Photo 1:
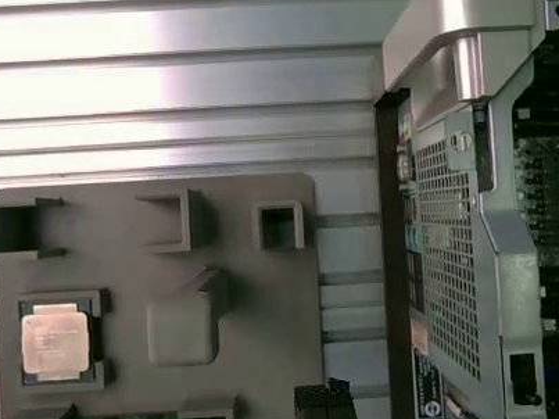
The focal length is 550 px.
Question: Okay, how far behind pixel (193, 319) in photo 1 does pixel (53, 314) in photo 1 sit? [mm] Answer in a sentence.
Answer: It's 125 millimetres deeper.

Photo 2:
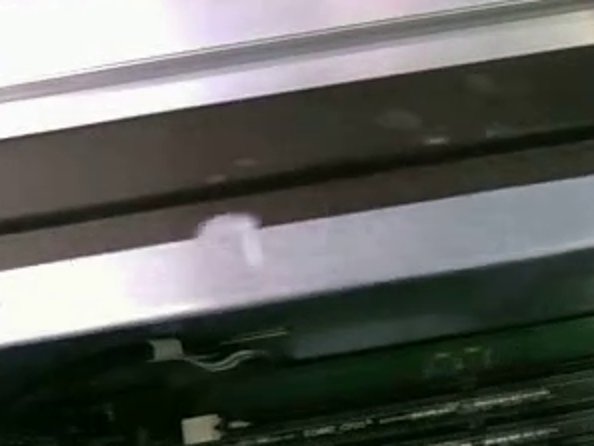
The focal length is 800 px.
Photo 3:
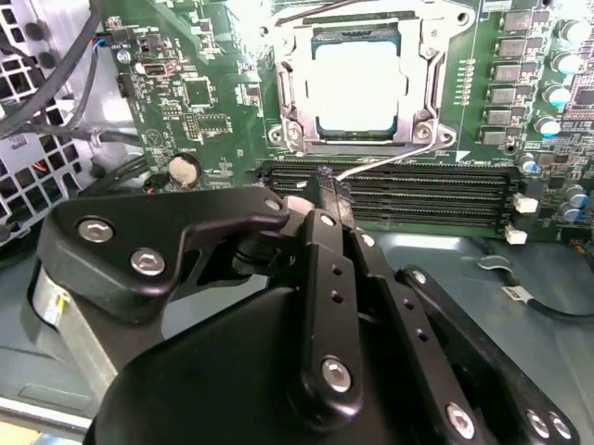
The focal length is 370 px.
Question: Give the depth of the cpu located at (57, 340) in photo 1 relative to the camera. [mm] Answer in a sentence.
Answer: I'd estimate 360 millimetres.

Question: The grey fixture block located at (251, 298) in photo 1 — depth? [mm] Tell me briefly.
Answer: 376 millimetres.

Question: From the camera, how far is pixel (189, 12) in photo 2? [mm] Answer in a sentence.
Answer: Its depth is about 267 millimetres.

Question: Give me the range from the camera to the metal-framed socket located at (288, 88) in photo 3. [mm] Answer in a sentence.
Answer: The depth is 194 millimetres.

